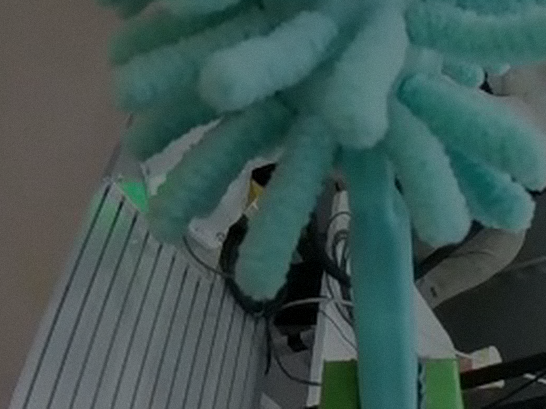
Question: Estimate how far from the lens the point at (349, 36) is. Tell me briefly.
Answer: It's 10.1cm away.

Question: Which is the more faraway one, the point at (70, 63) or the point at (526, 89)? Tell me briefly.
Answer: It's the point at (526, 89).

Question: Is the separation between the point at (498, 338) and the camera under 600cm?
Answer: Yep.

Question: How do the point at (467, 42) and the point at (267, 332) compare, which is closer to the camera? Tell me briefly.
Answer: The point at (467, 42), it seems.

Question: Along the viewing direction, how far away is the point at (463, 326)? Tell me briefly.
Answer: The depth is 332.7cm.

